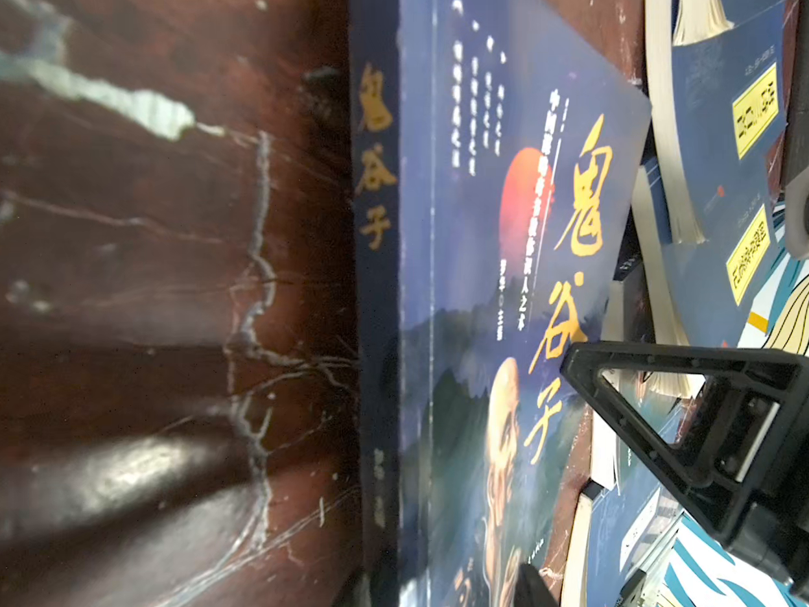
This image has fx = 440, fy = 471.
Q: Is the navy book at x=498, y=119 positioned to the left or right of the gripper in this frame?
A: right
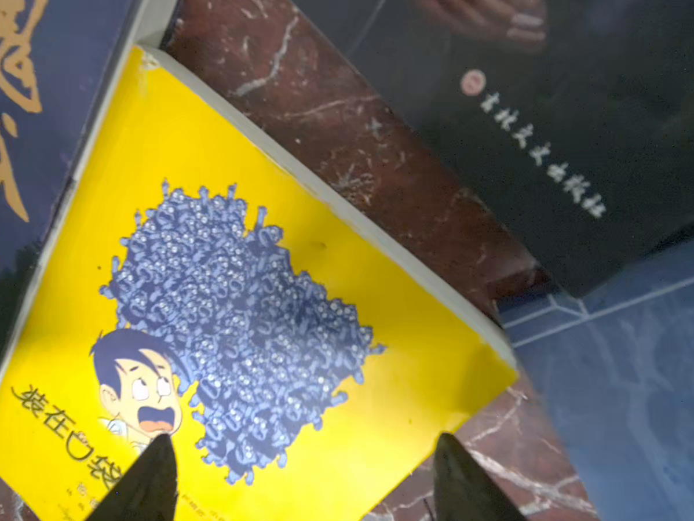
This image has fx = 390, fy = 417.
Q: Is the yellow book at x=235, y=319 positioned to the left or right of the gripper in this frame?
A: left
